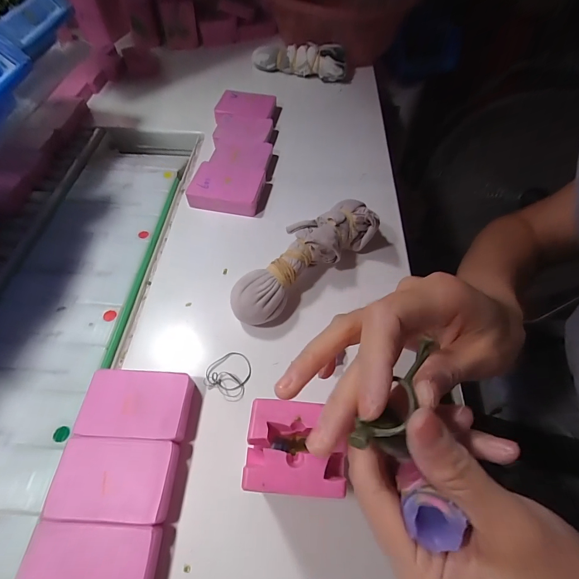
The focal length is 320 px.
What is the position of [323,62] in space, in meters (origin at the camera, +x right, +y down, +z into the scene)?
(0.050, -0.335, 0.474)

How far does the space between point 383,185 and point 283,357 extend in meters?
0.246

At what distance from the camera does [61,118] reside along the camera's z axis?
0.436m

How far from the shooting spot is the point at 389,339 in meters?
0.133

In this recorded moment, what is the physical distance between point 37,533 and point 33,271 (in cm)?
22.0

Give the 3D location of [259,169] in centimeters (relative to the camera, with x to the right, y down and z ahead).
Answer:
(-3.6, -14.0, 37.8)

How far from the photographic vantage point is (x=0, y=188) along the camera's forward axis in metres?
0.352

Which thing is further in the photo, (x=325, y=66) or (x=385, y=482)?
(x=325, y=66)

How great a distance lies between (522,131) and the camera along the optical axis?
718mm

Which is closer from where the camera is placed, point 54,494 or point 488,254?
point 54,494

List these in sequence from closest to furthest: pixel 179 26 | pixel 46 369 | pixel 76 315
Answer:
pixel 46 369
pixel 76 315
pixel 179 26

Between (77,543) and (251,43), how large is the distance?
2.401ft

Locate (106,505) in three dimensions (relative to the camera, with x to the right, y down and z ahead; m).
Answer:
(-0.112, 0.133, 0.198)

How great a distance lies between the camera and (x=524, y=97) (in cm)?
69.5

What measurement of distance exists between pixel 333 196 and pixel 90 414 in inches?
12.63

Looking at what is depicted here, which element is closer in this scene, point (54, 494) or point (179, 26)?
point (54, 494)

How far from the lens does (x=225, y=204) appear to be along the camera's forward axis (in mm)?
354

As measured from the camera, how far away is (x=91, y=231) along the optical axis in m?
0.336

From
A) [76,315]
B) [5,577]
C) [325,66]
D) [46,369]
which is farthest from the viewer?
[325,66]

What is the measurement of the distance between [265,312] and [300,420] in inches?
4.25

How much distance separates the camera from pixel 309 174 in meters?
0.404

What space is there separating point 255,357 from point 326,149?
1.035 feet

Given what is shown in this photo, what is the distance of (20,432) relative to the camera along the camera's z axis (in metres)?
0.230
